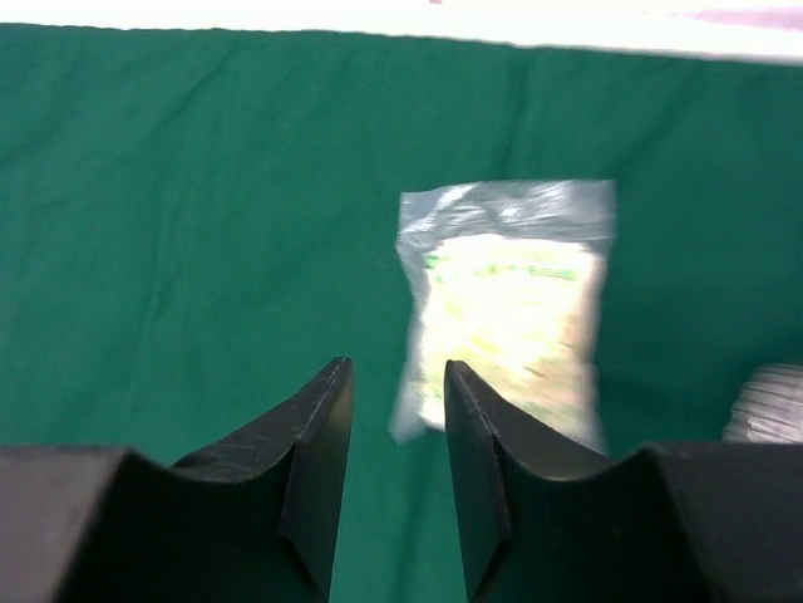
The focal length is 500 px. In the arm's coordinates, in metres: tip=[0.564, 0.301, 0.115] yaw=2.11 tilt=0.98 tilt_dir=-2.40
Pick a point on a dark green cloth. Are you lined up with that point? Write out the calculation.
Dark green cloth: pixel (202, 182)
Spot straight below the gripper: (450, 354)
Gap right in the picture ≈ -0.148 m
Gap up in the picture ≈ 0.099 m
Picture right, in the arm's axes = (cos(yaw), sin(yaw)) = (cos(2.11), sin(2.11)) = (-0.513, 0.858)
Picture up, in the arm's axes = (-sin(yaw), cos(yaw)) = (-0.858, -0.513)
Move = gap right * picture right + gap up * picture up = -0.148 * (-0.513, 0.858) + 0.099 * (-0.858, -0.513) = (-0.009, -0.178) m
Target = tip + move = (0.564, 0.301) + (-0.009, -0.178) = (0.555, 0.123) m
Distance to move = sqrt((-0.009)^2 + (-0.178)^2) = 0.178 m
Lined up (within 0.02 m)? 0.178 >= 0.02, so no
